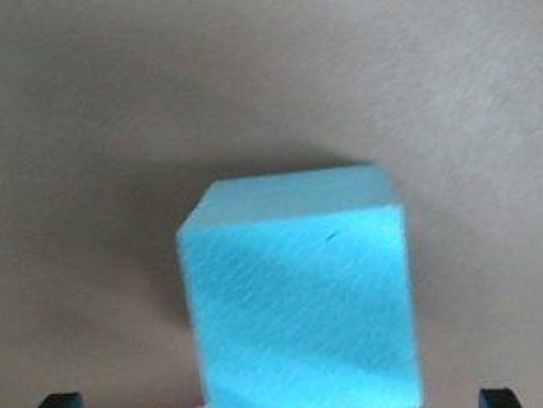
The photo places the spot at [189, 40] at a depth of twenty-two centimetres.
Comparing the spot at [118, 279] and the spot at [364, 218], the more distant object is the spot at [118, 279].
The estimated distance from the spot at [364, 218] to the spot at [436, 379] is ten centimetres.
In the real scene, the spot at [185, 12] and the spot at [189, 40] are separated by one centimetre, point to point.
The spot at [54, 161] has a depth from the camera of twenty-three centimetres.
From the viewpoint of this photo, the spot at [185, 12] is twenty-two centimetres away.
